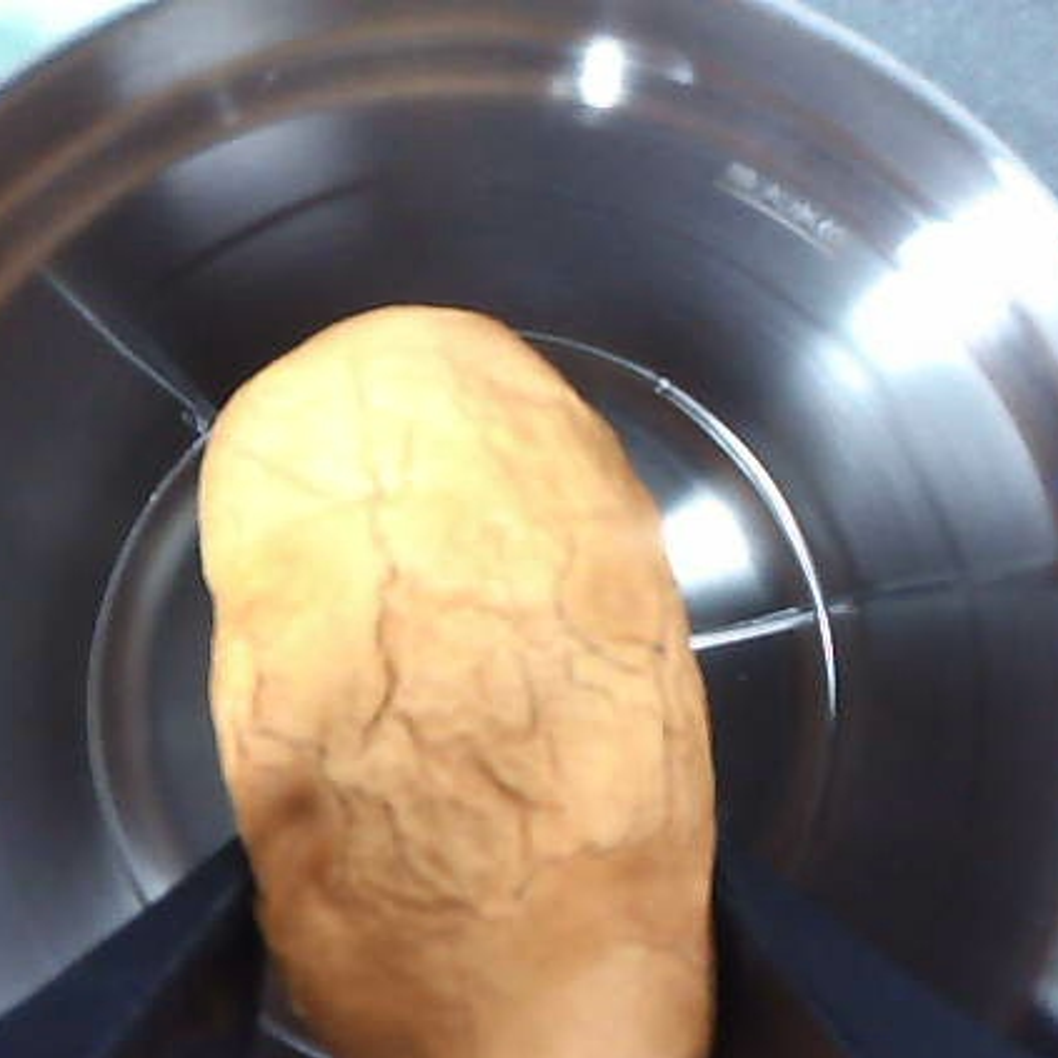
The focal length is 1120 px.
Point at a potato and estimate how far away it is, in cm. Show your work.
Pixel: (461, 714)
Endpoints: (231, 792), (698, 678)
Size in pixels = √((698 − 231)² + (792 − 678)²) = 481 px
Real size ≈ 4.3 cm
Depth = focal length × real size ÷ size in pixels = 1120 × 4.3 ÷ 481 = 10.0 cm
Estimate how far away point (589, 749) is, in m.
0.095
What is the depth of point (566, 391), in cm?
11.3
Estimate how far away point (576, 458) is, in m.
0.107
